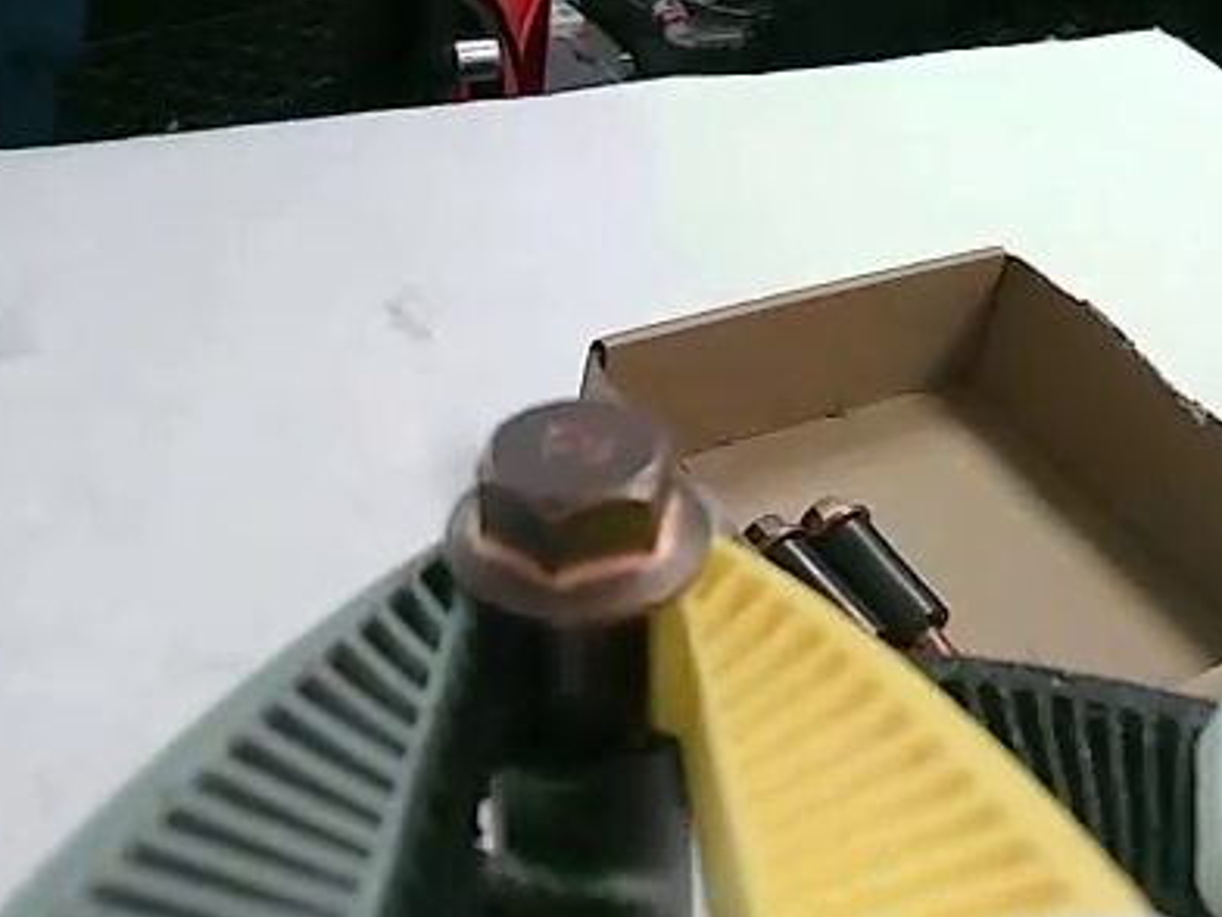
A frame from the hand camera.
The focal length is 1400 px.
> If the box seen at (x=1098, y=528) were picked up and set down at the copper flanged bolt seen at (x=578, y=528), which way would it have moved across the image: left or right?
left
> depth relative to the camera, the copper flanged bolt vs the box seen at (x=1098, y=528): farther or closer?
closer
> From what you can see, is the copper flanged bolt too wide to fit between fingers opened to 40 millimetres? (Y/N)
N
